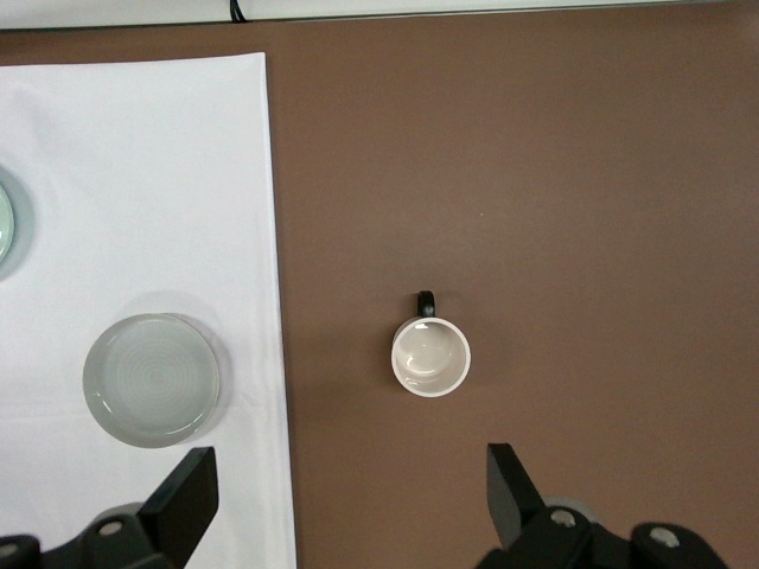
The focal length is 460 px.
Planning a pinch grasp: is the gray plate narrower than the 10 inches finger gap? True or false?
True.
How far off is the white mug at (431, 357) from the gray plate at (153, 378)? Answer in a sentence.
The vector from the gray plate to the white mug has a length of 15.0 inches.
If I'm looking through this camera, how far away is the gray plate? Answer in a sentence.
Relative to the camera, the gray plate sits at a depth of 24.6 inches.
